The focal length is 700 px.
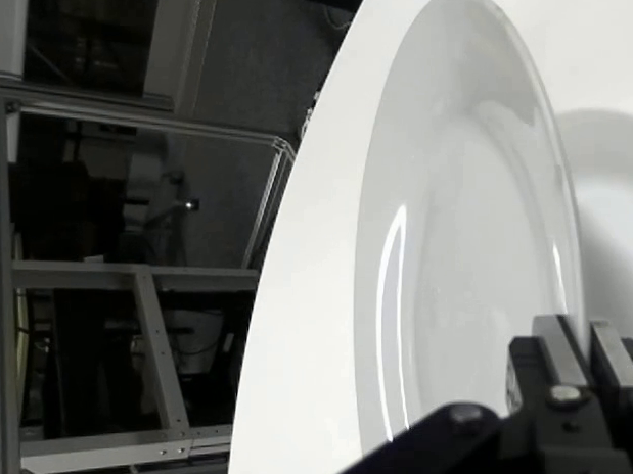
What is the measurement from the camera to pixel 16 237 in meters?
3.418

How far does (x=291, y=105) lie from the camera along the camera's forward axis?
263.5 cm

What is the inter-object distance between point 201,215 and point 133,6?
47.77 inches

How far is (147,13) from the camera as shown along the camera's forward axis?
3971 millimetres

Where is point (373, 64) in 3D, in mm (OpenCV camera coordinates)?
(39, -114, 471)

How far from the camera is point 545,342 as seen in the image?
14.9cm

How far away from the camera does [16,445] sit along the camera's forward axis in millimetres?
1254

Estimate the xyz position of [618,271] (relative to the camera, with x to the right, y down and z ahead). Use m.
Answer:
(0.119, 0.013, 0.262)

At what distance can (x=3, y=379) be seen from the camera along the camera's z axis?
134.9cm

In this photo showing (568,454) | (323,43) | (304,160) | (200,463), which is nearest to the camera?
(568,454)

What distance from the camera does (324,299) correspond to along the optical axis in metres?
0.523

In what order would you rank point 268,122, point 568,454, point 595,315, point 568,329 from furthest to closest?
point 268,122 > point 595,315 > point 568,329 > point 568,454

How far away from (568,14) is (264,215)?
2492mm

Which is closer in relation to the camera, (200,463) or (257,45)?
(200,463)

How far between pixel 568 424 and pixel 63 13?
13.528 feet

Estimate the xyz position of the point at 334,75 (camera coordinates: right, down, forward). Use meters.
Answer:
(0.016, -0.118, 0.525)

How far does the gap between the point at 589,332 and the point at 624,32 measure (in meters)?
0.173

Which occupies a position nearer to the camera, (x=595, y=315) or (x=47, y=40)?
(x=595, y=315)

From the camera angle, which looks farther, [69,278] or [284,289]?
[69,278]

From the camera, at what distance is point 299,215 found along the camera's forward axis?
22.57 inches

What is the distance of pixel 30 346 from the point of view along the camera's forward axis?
261.4cm

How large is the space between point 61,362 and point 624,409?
2.382 meters

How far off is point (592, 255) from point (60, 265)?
2.492 metres
